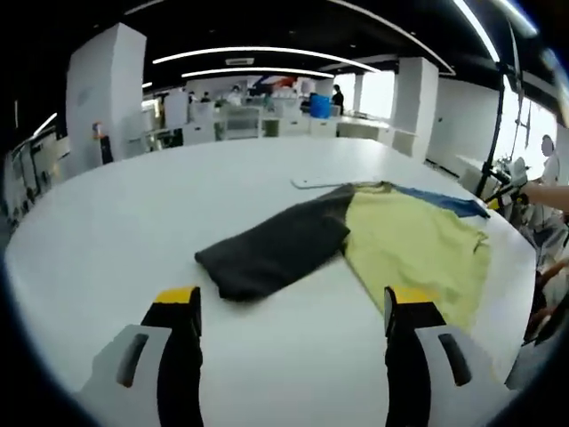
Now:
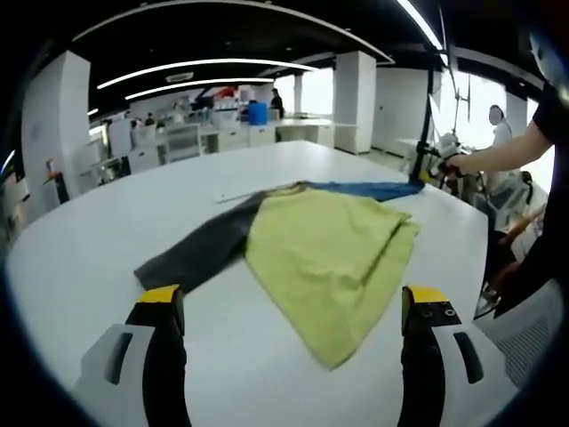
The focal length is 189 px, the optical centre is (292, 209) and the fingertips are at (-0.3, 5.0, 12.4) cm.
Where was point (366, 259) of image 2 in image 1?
[461, 273]
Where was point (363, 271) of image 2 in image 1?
[459, 285]
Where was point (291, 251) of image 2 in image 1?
[390, 253]
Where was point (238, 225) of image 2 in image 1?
[331, 216]
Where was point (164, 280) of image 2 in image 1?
[243, 271]
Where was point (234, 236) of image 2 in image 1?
[328, 227]
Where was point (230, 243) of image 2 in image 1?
[327, 235]
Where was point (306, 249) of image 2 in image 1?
[404, 253]
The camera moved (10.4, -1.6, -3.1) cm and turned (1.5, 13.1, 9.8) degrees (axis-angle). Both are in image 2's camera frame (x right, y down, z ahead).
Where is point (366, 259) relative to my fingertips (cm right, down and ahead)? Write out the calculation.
In image 1: (461, 273)
Lens distortion: too large to triangulate
Estimated depth ~ 28.0 cm
Right of the camera ~ 12.0 cm
Down from the camera ~ 8.0 cm
From the fingertips = (right, down, depth) - fingertips = (12.0, 8.0, 28.0) - (-0.3, 5.0, 12.4) = (12.3, 3.0, 15.6) cm
Between the fingers? no
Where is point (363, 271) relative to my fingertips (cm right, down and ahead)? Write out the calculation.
In image 1: (459, 285)
Lens distortion: too large to triangulate
Estimated depth ~ 25.3 cm
Right of the camera ~ 10.4 cm
Down from the camera ~ 9.1 cm
From the fingertips = (right, down, depth) - fingertips = (10.4, 9.1, 25.3) - (-0.3, 5.0, 12.4) = (10.7, 4.1, 12.9) cm
Between the fingers? no
